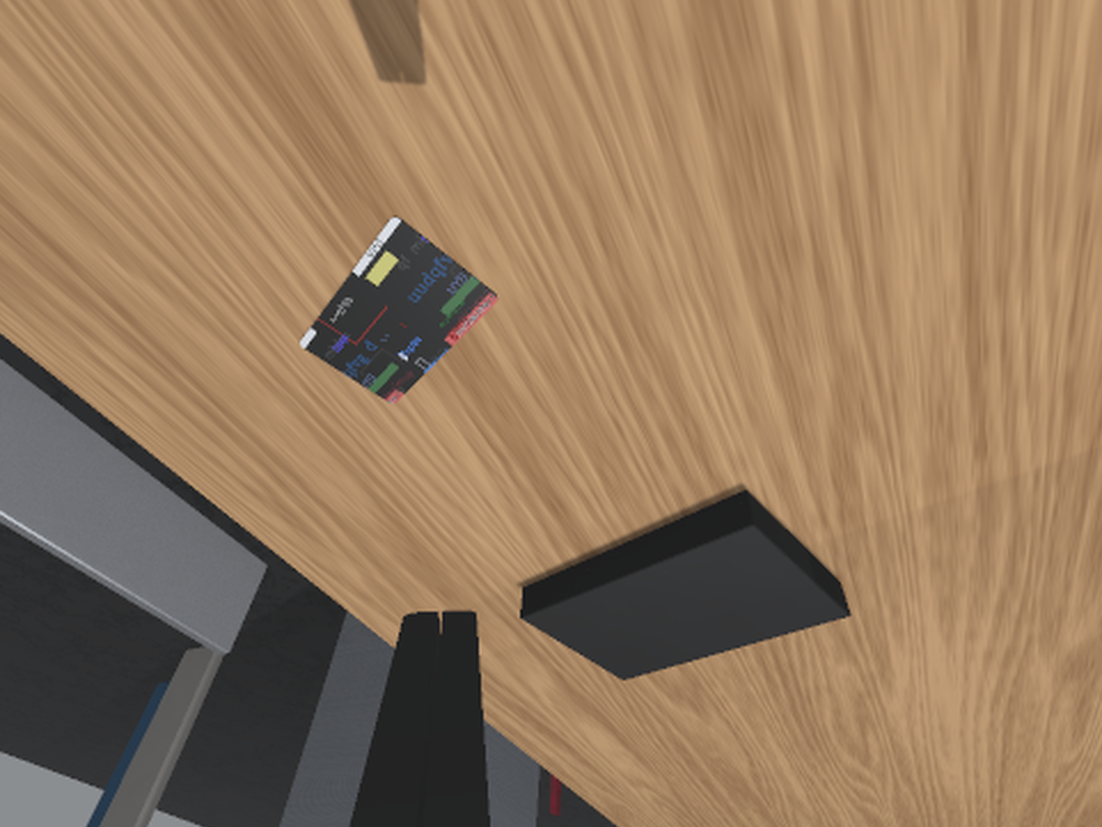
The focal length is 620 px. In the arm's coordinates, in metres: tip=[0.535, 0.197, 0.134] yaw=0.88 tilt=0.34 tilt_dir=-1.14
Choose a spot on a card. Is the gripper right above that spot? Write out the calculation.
Card: at (397, 312)
Spot straight below the gripper: (518, 223)
Gap right in the picture: about -0.053 m
Gap up in the picture: about -0.043 m
Picture right, in the arm's axes = (cos(yaw), sin(yaw)) = (cos(0.88), sin(0.88)) = (0.637, 0.771)
Picture up, in the arm's axes = (-sin(yaw), cos(yaw)) = (-0.771, 0.637)
Move = gap right * picture right + gap up * picture up = -0.053 * (0.637, 0.771) + (-0.043) * (-0.771, 0.637) = (-0.001, -0.068) m
Goal = tip + move = (0.535, 0.197) + (-0.001, -0.068) = (0.534, 0.129) m
Length of the move = sqrt((-0.001)^2 + (-0.068)^2) = 0.068 m
Lined up (within 0.02 m)? 0.068 >= 0.02, so no
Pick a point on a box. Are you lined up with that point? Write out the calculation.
Box: at (686, 592)
Spot straight below the gripper: (518, 223)
Gap right in the picture: about 0.104 m
Gap up in the picture: about -0.209 m
Picture right, in the arm's axes = (cos(yaw), sin(yaw)) = (cos(0.88), sin(0.88)) = (0.637, 0.771)
Picture up, in the arm's axes = (-sin(yaw), cos(yaw)) = (-0.771, 0.637)
Move = gap right * picture right + gap up * picture up = 0.104 * (0.637, 0.771) + (-0.209) * (-0.771, 0.637) = (0.227, -0.053) m
Goal = tip + move = (0.535, 0.197) + (0.227, -0.053) = (0.762, 0.144) m
Length of the move = sqrt(0.227^2 + (-0.053)^2) = 0.233 m
Lined up (within 0.02 m)? 0.233 >= 0.02, so no
